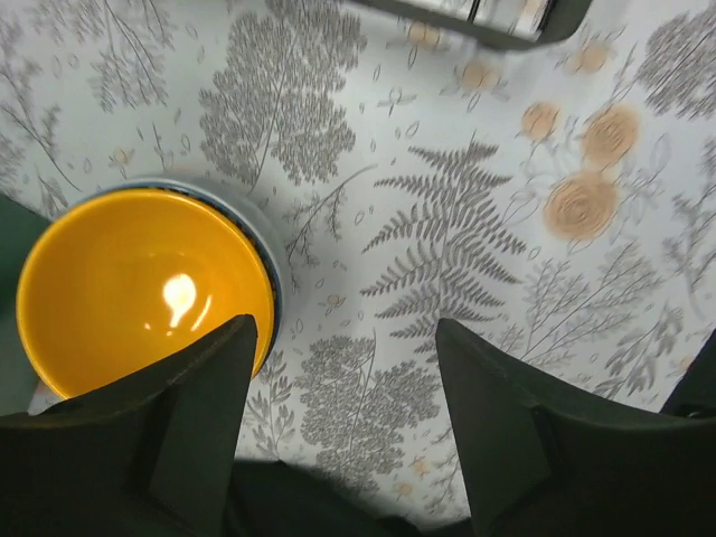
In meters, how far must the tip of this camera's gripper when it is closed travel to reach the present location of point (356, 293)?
0.14

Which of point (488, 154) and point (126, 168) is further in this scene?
point (126, 168)

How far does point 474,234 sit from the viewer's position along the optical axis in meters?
0.27

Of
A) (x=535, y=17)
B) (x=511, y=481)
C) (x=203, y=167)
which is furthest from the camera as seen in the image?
(x=203, y=167)

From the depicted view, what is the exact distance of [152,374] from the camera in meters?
0.09

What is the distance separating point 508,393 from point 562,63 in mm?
209

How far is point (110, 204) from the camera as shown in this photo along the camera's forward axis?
18.8 centimetres

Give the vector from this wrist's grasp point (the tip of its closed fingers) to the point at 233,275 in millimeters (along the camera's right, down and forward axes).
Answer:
(-57, -16, 73)

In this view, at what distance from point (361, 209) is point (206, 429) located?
185mm

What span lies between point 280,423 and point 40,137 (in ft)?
0.83

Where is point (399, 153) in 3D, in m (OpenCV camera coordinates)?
(0.029, -0.068, 0.250)

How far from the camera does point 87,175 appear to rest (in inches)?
10.66

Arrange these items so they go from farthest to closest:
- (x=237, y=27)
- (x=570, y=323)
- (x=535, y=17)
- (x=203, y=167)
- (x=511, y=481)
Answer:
(x=570, y=323)
(x=203, y=167)
(x=237, y=27)
(x=535, y=17)
(x=511, y=481)

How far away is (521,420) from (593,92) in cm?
21.9

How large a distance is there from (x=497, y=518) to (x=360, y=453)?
274 millimetres

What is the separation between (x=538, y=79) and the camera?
9.01 inches

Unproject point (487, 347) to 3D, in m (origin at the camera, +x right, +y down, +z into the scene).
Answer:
(0.035, 0.019, 0.112)

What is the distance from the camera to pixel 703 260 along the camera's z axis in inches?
10.23

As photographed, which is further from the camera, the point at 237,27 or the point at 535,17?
the point at 237,27

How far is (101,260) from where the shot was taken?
21.4 centimetres

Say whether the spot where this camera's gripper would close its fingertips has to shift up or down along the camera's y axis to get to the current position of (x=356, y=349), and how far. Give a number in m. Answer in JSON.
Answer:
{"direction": "down", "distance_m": 0.036}

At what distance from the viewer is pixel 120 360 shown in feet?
0.74

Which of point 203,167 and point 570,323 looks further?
point 570,323

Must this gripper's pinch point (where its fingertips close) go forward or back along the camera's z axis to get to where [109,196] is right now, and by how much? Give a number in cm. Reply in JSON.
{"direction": "forward", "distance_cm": 3.7}

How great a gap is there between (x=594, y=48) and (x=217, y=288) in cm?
22.9

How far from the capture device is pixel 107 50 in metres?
0.24

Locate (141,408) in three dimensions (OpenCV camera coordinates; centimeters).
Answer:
(-3.4, 2.3, 7.2)
